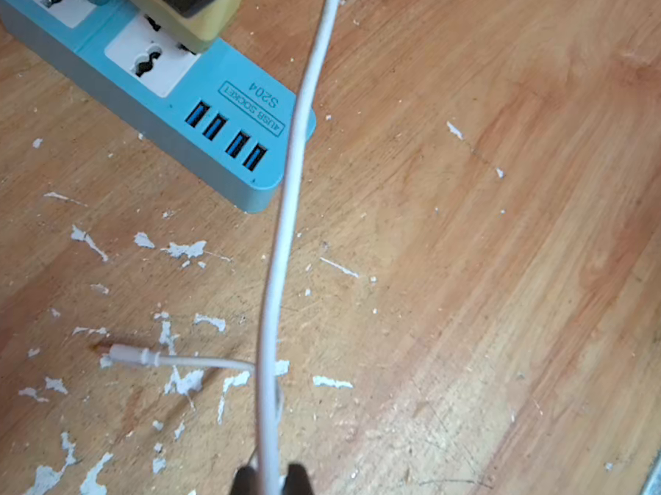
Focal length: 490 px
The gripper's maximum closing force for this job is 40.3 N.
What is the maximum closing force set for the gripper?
The maximum closing force is 40.3 N.

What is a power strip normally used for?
Powering several devices from one outlet

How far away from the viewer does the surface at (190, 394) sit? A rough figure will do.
Around 22 centimetres

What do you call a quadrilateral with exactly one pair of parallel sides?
A trapezoid (or trapezium)

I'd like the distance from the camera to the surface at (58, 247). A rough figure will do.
Around 21 centimetres

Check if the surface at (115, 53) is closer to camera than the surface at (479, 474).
Yep

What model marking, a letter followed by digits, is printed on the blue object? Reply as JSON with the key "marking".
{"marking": "S204"}

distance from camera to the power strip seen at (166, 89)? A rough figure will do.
Around 21 centimetres

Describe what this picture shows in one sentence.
A white cable hangs in front of a wooden surface scattered with white flakes, with a blue power strip at the upper left.

